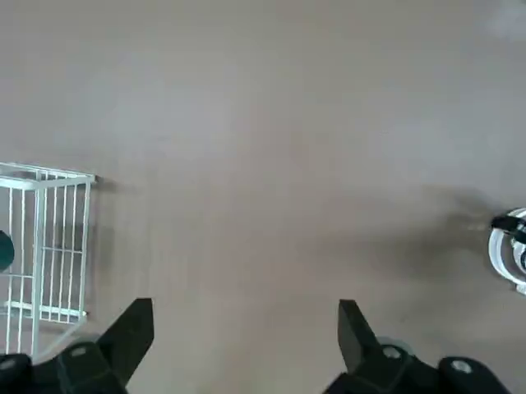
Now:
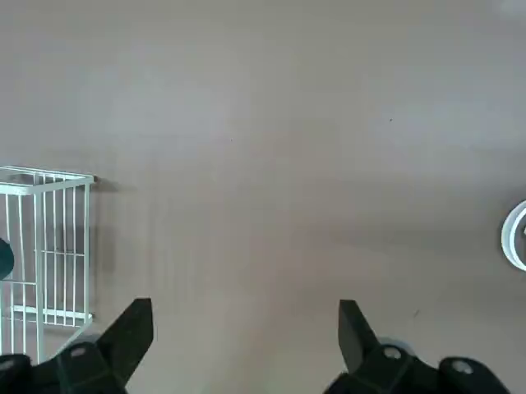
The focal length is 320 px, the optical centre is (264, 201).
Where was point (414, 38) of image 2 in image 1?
[410, 53]
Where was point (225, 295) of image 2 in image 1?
[220, 297]
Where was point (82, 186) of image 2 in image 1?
[83, 185]
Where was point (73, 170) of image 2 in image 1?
[74, 169]
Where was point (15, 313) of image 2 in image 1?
[12, 308]
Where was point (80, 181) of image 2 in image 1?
[82, 180]
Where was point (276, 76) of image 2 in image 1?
[276, 84]
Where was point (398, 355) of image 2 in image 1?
on the gripper
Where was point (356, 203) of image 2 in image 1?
[350, 209]
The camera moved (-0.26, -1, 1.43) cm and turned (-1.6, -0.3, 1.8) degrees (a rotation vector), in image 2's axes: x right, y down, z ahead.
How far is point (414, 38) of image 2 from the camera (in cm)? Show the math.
Same point in image 1: (410, 53)
Lens distortion: small
Corrected for the turn = (410, 53) rotated by (1.6, 0.3, -1.8) degrees = (409, 37)
Parallax in x = 409 - 414 = -5 px, too small to triangulate
Depth ≈ 55.5 cm
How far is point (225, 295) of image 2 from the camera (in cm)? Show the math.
Same point in image 1: (220, 297)
Lens distortion: small
Corrected for the turn = (220, 297) rotated by (1.6, 0.3, -1.8) degrees = (225, 289)
Parallax in y = 289 - 295 = -6 px, too small to triangulate
Depth ≈ 63.1 cm
